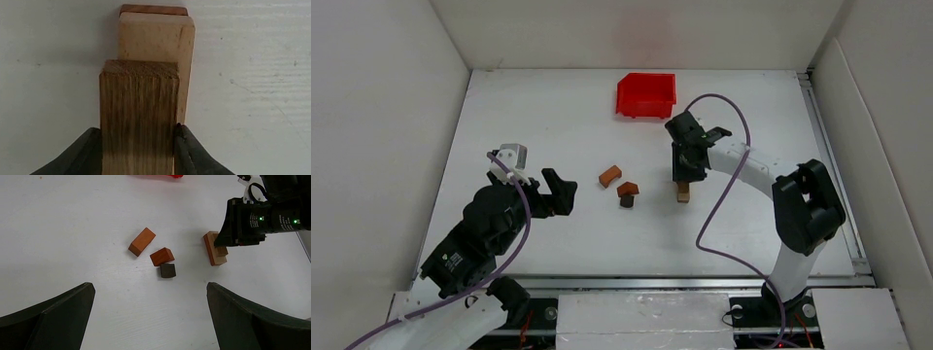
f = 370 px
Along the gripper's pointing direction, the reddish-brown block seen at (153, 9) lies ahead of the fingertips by 0.05 metres.
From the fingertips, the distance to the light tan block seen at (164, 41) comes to 0.04 metres.
